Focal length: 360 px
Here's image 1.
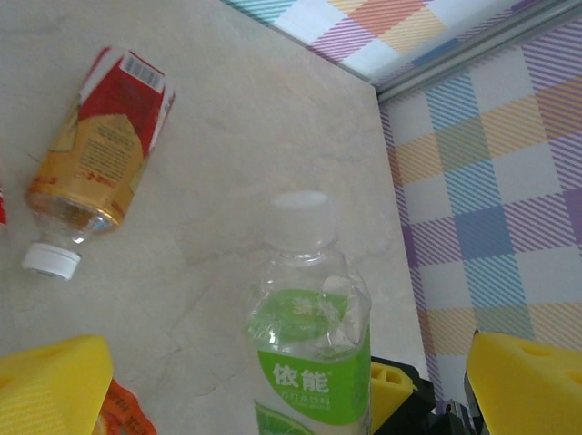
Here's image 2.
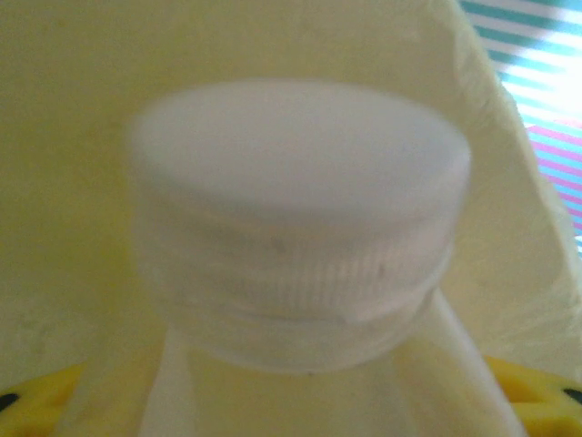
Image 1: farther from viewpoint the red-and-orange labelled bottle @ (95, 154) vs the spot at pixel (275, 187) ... spot at pixel (275, 187)
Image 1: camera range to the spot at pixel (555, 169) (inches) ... 22.8
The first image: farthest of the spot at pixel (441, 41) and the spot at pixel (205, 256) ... spot at pixel (441, 41)
